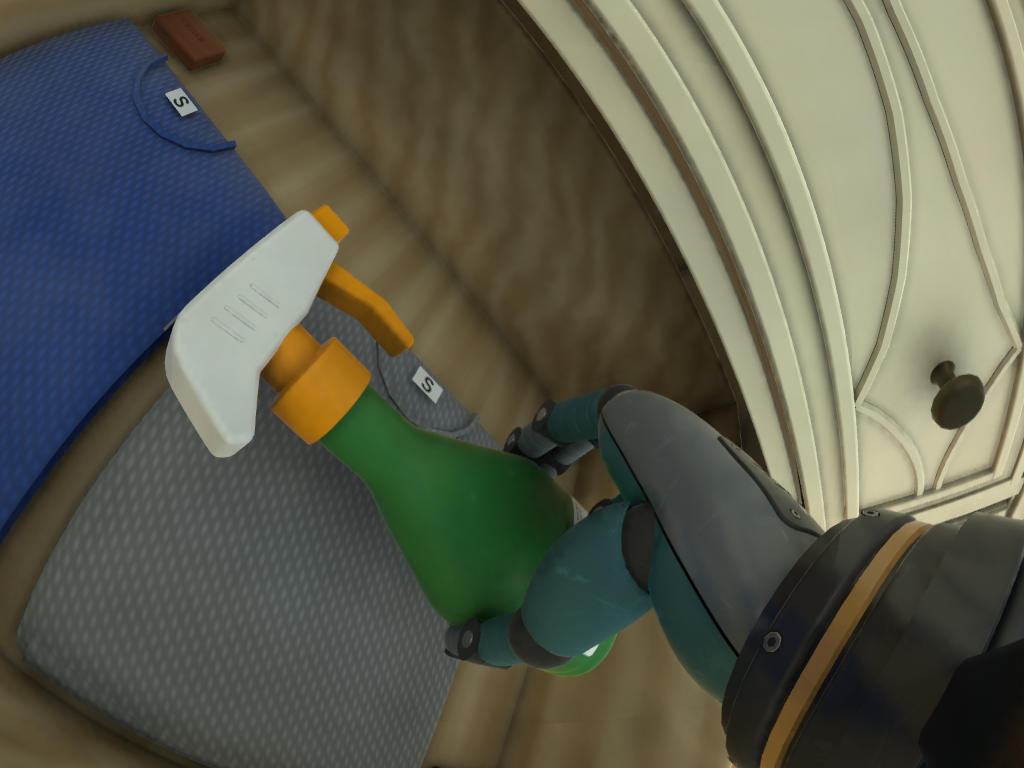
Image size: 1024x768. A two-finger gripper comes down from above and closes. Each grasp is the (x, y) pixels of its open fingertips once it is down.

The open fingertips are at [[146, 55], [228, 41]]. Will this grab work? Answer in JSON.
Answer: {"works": true}

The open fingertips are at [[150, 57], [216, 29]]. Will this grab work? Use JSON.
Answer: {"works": true}

